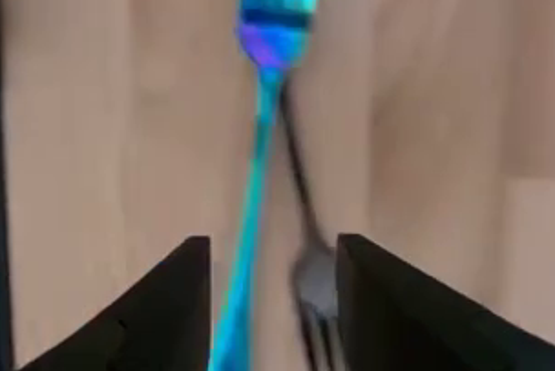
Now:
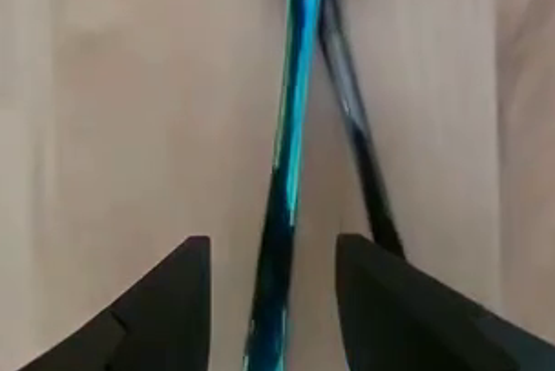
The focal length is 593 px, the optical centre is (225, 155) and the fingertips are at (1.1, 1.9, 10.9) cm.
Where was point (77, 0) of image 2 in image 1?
[146, 71]
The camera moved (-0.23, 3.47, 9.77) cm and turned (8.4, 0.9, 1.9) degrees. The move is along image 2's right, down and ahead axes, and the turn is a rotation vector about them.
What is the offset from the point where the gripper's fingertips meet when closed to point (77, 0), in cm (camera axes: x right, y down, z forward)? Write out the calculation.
In image 1: (146, 71)
Lens distortion: small
With the camera's turn undone = (146, 71) rotated by (-8.4, -0.9, -1.9) degrees = (136, 161)
Disparity in y = 161 - 0 = 161 px
Pixels from centre = 161 - 155 = 6 px
Depth = (focal length * move down - pixels from centre * move ahead) / disparity = (593 * 3.47 - 6 * 9.77) / 161 = (2057.71 - 58.62) / 161 = 1999.09 / 161 = 12.4 cm
Right of the camera = (x - centre x) * depth / focal length = (77 - 225) * 12.4 / 593 = -3.1 cm
Down from the camera = (y - centre y) * depth / focal length = (0 - 155) * 12.4 / 593 = -3.2 cm
Offset = (right, down, depth) - fingertips = (-3.1, -3.2, 12.4) - (1.1, 1.9, 10.9) = (-4.2, -5.1, 1.5) cm
Between the fingers? no
